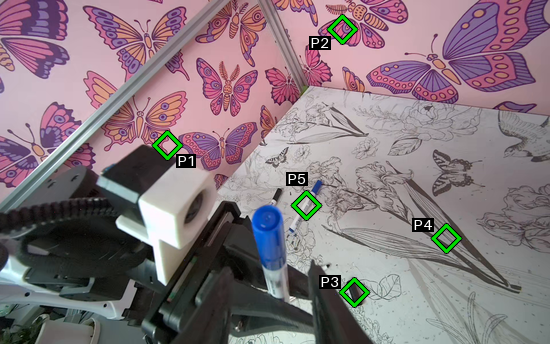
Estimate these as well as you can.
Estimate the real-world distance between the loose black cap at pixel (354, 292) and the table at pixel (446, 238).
167 mm
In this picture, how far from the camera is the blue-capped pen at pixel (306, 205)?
467 mm
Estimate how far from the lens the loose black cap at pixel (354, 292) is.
324 mm
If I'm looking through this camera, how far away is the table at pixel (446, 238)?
309 mm
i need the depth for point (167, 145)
641 mm
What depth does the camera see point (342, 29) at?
515 mm
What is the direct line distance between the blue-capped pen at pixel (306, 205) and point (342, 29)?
445 mm
